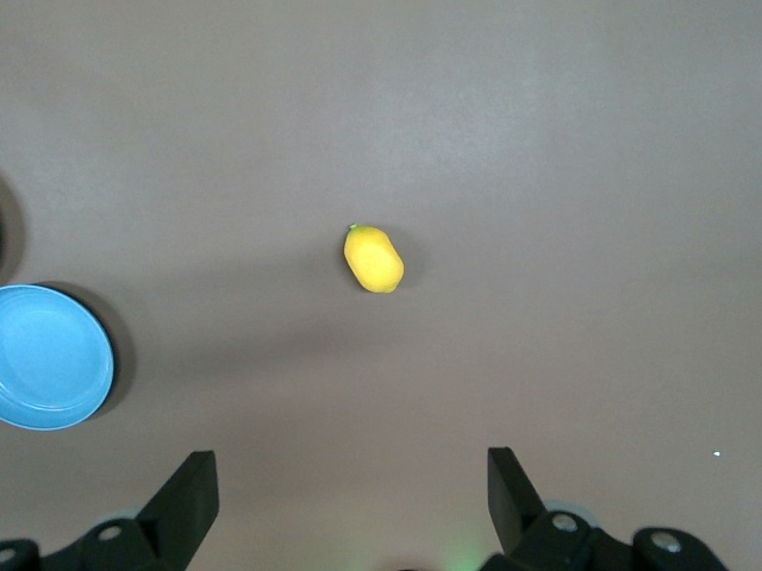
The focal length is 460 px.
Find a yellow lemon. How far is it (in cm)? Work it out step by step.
Position in the image: (375, 258)
Edge pixels: (352, 225), (392, 291)
Span in the image = sqrt((392 - 352)^2 + (291 - 225)^2) = 77 px
Actual span ≈ 9.4 cm
Distance = focal length * actual span / span in the image = 460 * 9.4 / 77 = 56.2 cm
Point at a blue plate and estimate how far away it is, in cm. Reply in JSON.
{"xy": [48, 356], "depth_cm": 60.5}
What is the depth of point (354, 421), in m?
0.637
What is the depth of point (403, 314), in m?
0.606
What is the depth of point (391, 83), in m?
0.548
